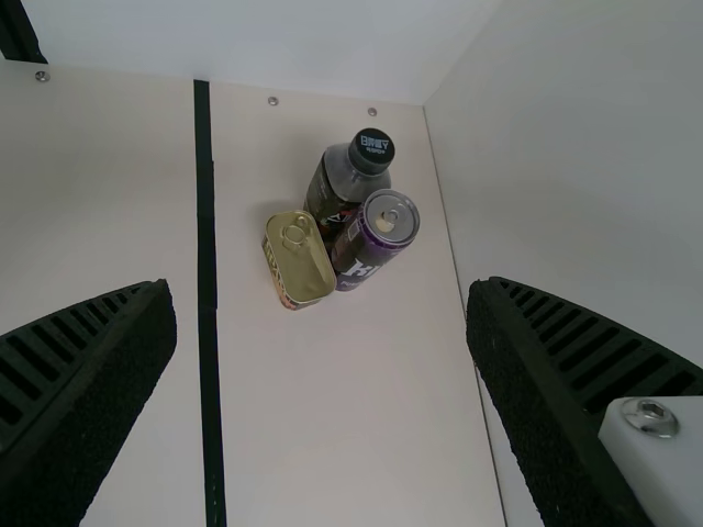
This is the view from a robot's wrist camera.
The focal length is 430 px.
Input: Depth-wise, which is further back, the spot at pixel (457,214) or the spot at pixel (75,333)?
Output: The spot at pixel (457,214)
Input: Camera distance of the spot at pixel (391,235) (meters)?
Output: ~0.380 metres
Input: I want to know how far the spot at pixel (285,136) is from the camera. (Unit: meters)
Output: ~0.553 metres
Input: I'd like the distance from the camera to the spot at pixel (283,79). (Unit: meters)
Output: ~0.559 metres
